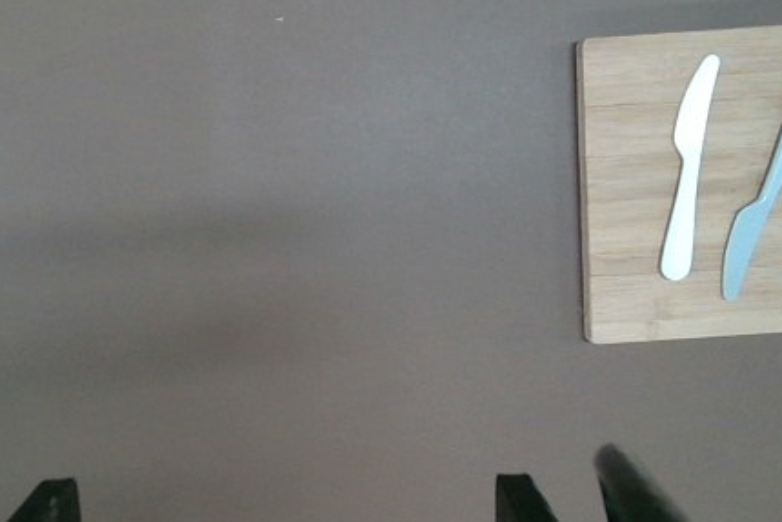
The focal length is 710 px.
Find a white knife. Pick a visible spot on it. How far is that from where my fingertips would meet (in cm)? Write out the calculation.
Where the fingertips would meet: at (287, 486), depth: about 16.4 cm
White knife: at (699, 95), depth: about 53.1 cm
Ahead = object depth - fingertip depth = 53.1 - 16.4 = 36.7 cm
Right of the fingertips: about 28.9 cm
Down from the fingertips: about -16.2 cm
Straight-line distance = sqrt(ahead^2 + right^2 + down^2) = sqrt(36.7^2 + 28.9^2 + (-16.2)^2) = 49.4 cm
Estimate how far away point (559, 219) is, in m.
0.555
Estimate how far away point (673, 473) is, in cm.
57.4
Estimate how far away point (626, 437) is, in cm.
57.2
